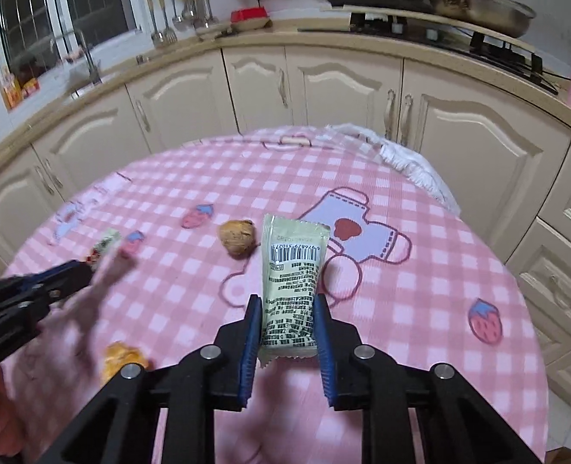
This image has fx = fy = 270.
Input: Using depth, how far is the point at (338, 459) from the barcode near (293, 254) in metres? Leave out the unit.
Output: 0.107
Input: how much deeper in the frame is the point at (233, 140) than the barcode near (293, 254)
Answer in metres. Leave out the unit.
Output: 0.174
Input: How far off is the point at (291, 246) from whoever took this picture in metres? Leave out the unit.
Output: 0.132
Input: Compare the depth of the point at (338, 459) and the point at (422, 319). Which is farther?
Output: point at (422, 319)
Input: Figure out the depth difference between the point at (360, 76) and the closer point at (82, 344)
Answer in metres. Leave out the unit.
Output: 0.432
Input: does the point at (232, 222) exceed 0.4 meters in distance from the camera
Output: No.
Input: How far is the point at (291, 246) from the point at (232, 222) in metres? Leave out the unit.
Output: 0.068
Input: How much is the distance from the point at (82, 344) to the point at (360, 76) in metres? Leave out the unit.
Output: 0.730
